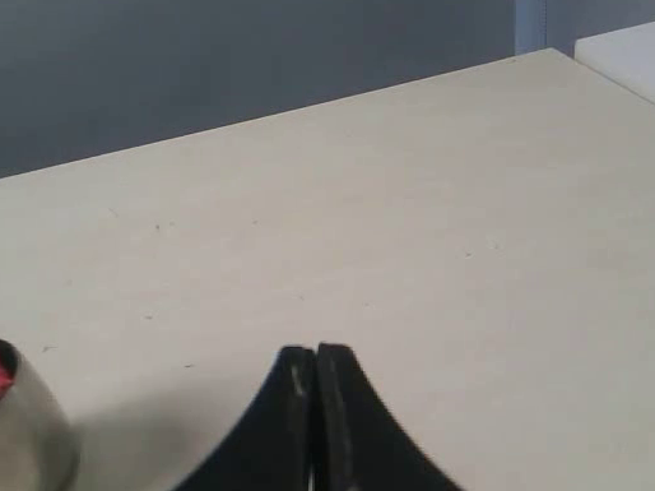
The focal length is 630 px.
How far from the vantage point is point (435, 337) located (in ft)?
1.20

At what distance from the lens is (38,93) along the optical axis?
864 millimetres

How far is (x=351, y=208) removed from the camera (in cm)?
49.0

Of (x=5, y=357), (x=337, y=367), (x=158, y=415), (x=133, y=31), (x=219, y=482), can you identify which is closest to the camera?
(x=219, y=482)

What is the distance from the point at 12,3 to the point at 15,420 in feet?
2.27

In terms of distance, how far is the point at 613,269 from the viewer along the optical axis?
0.39m

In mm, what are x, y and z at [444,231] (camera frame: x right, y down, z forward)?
(83, -10, 447)

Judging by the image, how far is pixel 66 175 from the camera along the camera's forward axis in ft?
2.04

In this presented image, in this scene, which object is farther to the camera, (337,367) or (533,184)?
(533,184)

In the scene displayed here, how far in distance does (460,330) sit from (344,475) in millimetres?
303

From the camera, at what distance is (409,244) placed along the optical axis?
1.446ft

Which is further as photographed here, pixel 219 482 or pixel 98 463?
pixel 98 463

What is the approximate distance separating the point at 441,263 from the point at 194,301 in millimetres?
168

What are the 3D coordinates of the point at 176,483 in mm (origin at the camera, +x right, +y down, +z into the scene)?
(-74, 117, 314)

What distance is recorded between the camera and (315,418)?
9.4cm

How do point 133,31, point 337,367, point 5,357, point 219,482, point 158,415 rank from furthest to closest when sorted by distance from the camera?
1. point 133,31
2. point 158,415
3. point 5,357
4. point 337,367
5. point 219,482

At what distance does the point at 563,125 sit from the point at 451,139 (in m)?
0.10

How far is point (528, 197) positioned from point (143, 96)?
1.995ft

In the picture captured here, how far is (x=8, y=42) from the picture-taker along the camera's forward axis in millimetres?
822

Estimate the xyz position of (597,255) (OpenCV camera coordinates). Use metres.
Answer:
(0.171, 0.006, 0.403)

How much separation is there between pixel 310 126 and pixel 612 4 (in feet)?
1.52

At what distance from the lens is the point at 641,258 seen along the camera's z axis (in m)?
0.40

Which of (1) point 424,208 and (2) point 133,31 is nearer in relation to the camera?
(1) point 424,208
